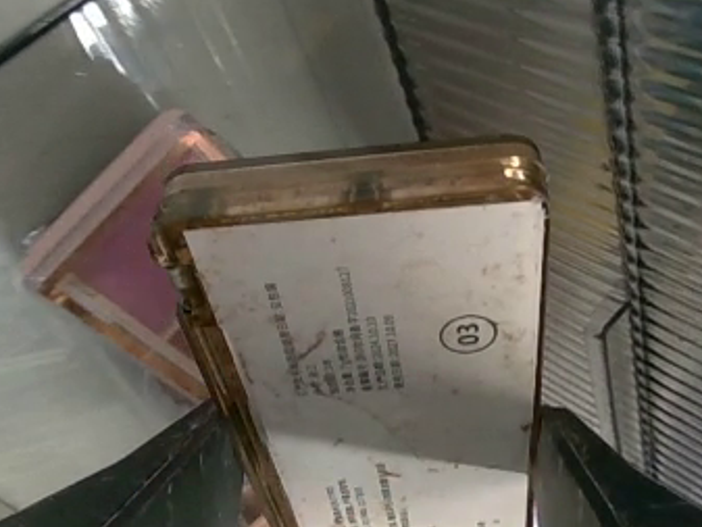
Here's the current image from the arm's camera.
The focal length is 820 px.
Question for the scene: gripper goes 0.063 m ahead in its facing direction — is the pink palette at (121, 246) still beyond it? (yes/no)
no
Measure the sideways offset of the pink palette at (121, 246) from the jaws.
From here, 6 cm to the left.
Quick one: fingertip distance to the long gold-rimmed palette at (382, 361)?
About 3 cm from the long gold-rimmed palette at (382, 361).
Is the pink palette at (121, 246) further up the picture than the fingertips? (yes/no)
Yes.
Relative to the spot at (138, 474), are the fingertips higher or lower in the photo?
In the photo, the fingertips appear higher than the spot at (138, 474).
